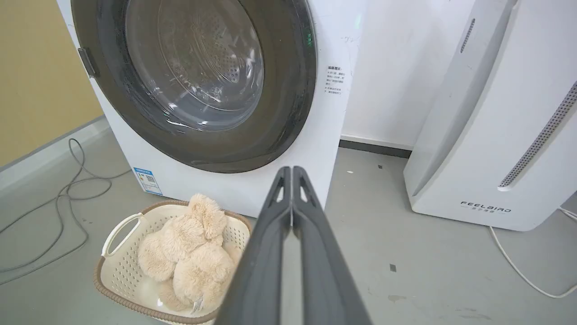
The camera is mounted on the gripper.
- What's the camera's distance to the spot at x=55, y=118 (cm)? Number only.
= 90.0
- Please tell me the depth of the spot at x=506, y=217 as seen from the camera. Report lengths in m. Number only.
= 0.646
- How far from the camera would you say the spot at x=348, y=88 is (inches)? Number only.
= 15.1
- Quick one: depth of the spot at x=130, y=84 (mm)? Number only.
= 482
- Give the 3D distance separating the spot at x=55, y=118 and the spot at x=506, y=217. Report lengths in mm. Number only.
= 1715
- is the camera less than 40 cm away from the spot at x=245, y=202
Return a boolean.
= false
